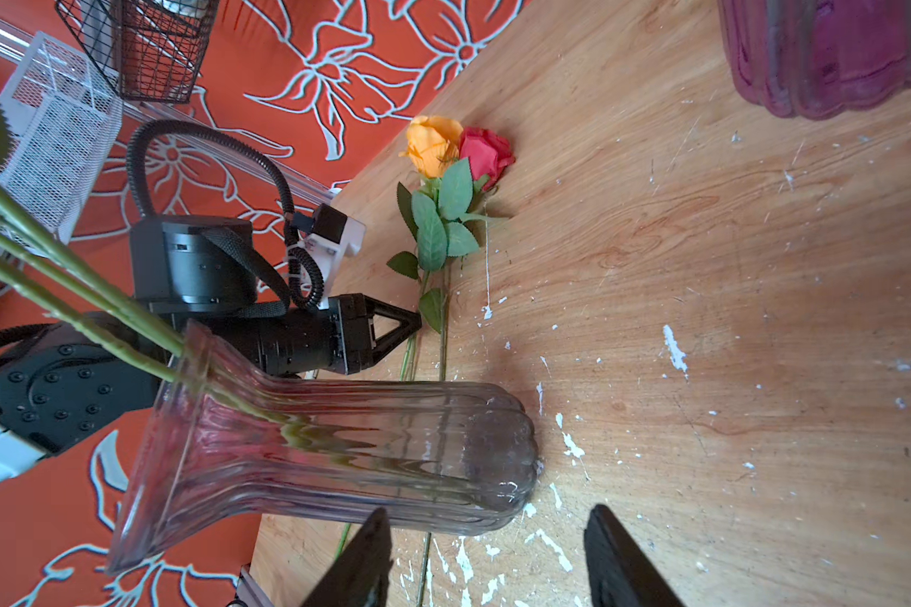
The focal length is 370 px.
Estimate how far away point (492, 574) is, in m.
0.270
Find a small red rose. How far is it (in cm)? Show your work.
Location: (483, 146)
Edge pixels: (462, 132), (502, 172)
Apparent size = sqrt((502 - 462)^2 + (172 - 132)^2) = 57 px
Physical size: about 5.3 cm
Depth = focal length * physical size / apparent size = 370 * 5.3 / 57 = 34.4 cm
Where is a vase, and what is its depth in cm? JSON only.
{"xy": [254, 443], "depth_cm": 15.7}
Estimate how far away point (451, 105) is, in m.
0.524
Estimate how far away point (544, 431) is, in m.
0.270
